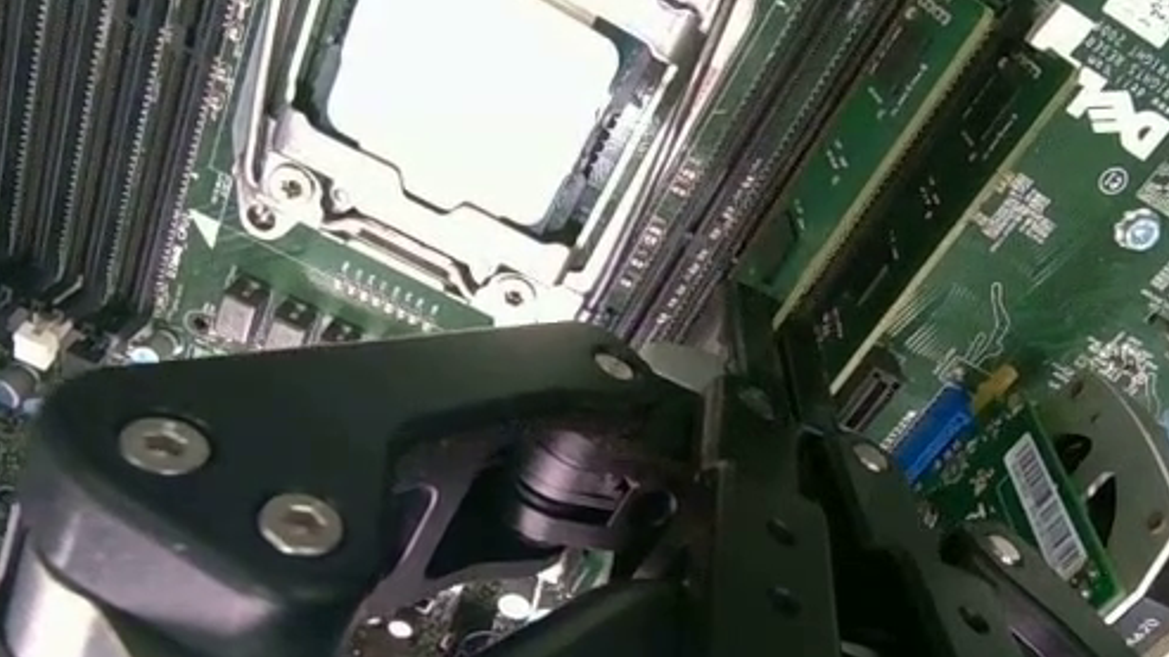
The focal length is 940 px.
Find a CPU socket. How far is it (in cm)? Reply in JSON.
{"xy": [489, 67], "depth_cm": 16.1}
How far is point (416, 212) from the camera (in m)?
0.178
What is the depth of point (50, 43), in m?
0.168
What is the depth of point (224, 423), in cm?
7.6
